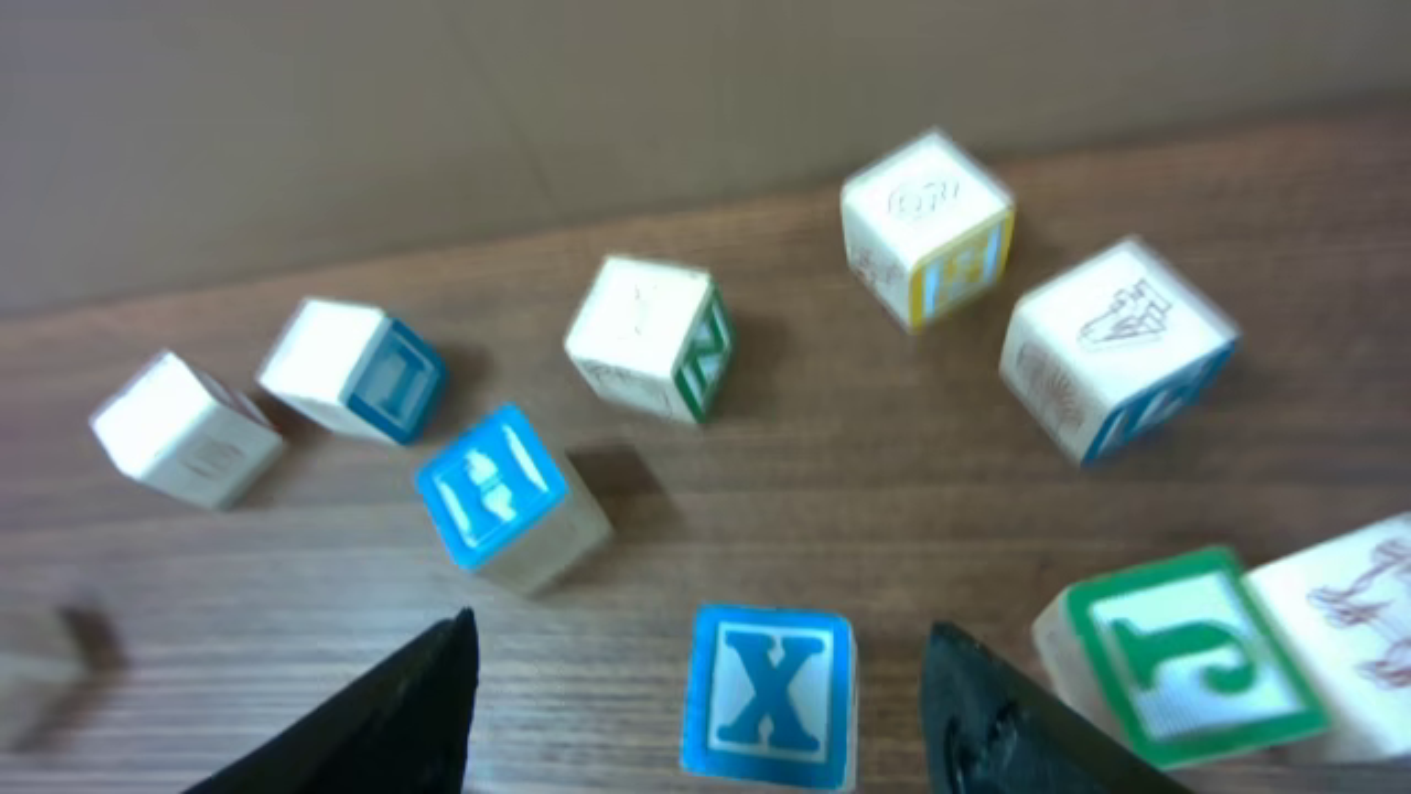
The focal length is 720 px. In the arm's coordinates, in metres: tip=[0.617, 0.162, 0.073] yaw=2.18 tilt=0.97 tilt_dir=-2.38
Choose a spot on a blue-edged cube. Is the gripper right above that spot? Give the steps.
Blue-edged cube: pixel (772, 682)
Going straight down, the gripper lands at: (746, 697)
Offset right in the picture ≈ 0.005 m
Offset up in the picture ≈ 0.002 m
Picture right, in the arm's axes = (cos(yaw), sin(yaw)) = (cos(2.18), sin(2.18)) = (-0.572, 0.820)
Picture up, in the arm's axes = (-sin(yaw), cos(yaw)) = (-0.820, -0.572)
Move = offset right * picture right + offset up * picture up = 0.005 * (-0.572, 0.820) + 0.002 * (-0.820, -0.572) = (-0.004, 0.003) m
Goal = tip + move = (0.617, 0.162) + (-0.004, 0.003) = (0.613, 0.165) m
Length of the move = sqrt((-0.004)^2 + 0.003^2) = 0.005 m
Lined up (within 0.02 m)? 0.005 < 0.02, so yes
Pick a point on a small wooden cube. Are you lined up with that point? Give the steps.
Small wooden cube: pixel (929, 208)
Going straight down, the gripper lands at: (746, 697)
Offset right in the picture ≈ 0.048 m
Offset up in the picture ≈ 0.109 m
Picture right, in the arm's axes = (cos(yaw), sin(yaw)) = (cos(2.18), sin(2.18)) = (-0.572, 0.820)
Picture up, in the arm's axes = (-sin(yaw), cos(yaw)) = (-0.820, -0.572)
Move = offset right * picture right + offset up * picture up = 0.048 * (-0.572, 0.820) + 0.109 * (-0.820, -0.572) = (-0.117, -0.023) m
Goal = tip + move = (0.617, 0.162) + (-0.117, -0.023) = (0.500, 0.139) m
Length of the move = sqrt((-0.117)^2 + (-0.023)^2) = 0.119 m
Lined up (within 0.02 m)? 0.119 >= 0.02, so no
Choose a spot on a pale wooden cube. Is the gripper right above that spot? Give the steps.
Pale wooden cube: pixel (184, 431)
Going straight down, the gripper lands at: (746, 697)
Offset right in the picture ≈ -0.161 m
Offset up in the picture ≈ 0.073 m
Picture right, in the arm's axes = (cos(yaw), sin(yaw)) = (cos(2.18), sin(2.18)) = (-0.572, 0.820)
Picture up, in the arm's axes = (-sin(yaw), cos(yaw)) = (-0.820, -0.572)
Move = offset right * picture right + offset up * picture up = -0.161 * (-0.572, 0.820) + 0.073 * (-0.820, -0.572) = (0.032, -0.174) m
Goal = tip + move = (0.617, 0.162) + (0.032, -0.174) = (0.649, -0.012) m
Length of the move = sqrt(0.032^2 + (-0.174)^2) = 0.177 m
Lined up (within 0.02 m)? 0.177 >= 0.02, so no
